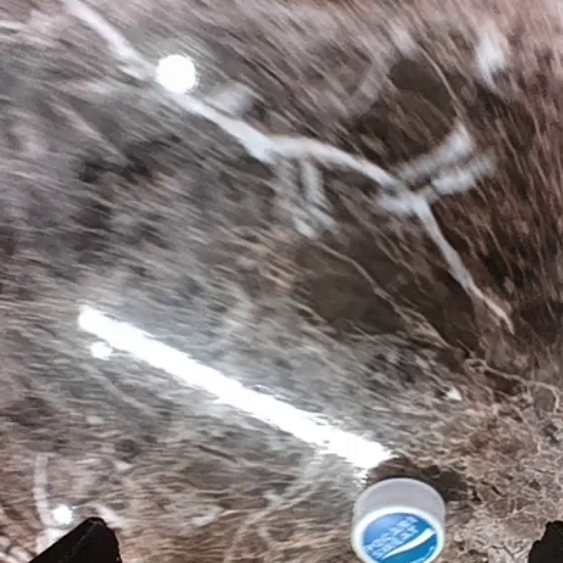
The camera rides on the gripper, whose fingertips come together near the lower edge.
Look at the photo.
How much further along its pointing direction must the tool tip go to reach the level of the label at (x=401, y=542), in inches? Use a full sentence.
The gripper's remaining advance to be level with the label at (x=401, y=542) is 1.4 in.
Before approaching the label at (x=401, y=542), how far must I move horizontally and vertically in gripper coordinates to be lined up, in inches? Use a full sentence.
Aligning the claw with the label at (x=401, y=542) in gripper coordinates takes 0.9 in right and 1.7 in down.
